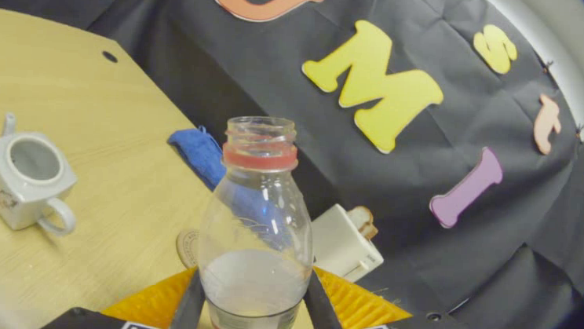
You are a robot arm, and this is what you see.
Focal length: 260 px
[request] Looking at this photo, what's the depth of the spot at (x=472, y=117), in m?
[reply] 0.664 metres.
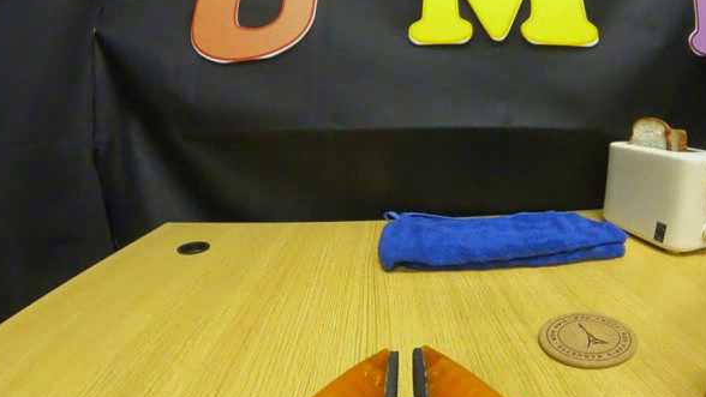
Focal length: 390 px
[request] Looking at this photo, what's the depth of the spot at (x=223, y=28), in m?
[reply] 0.672 metres.
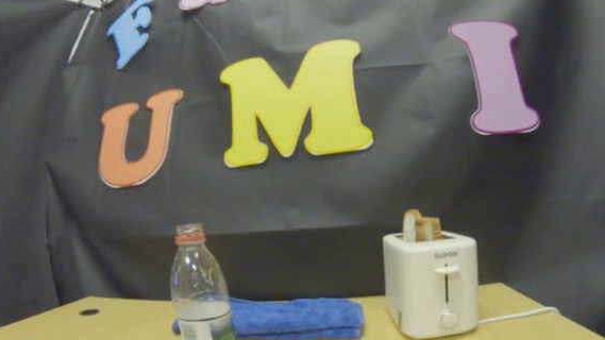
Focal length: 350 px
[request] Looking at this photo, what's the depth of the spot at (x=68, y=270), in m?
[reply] 0.968 metres.
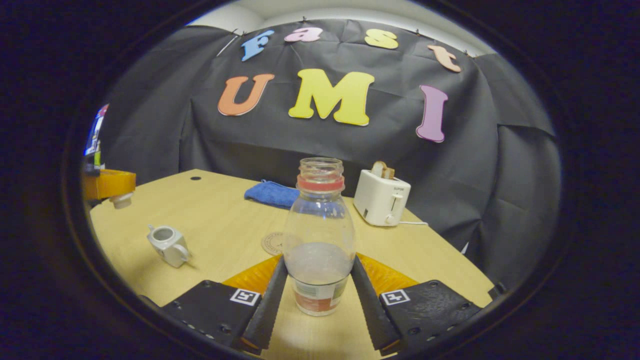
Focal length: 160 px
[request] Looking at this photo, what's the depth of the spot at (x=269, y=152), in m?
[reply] 0.694 metres.
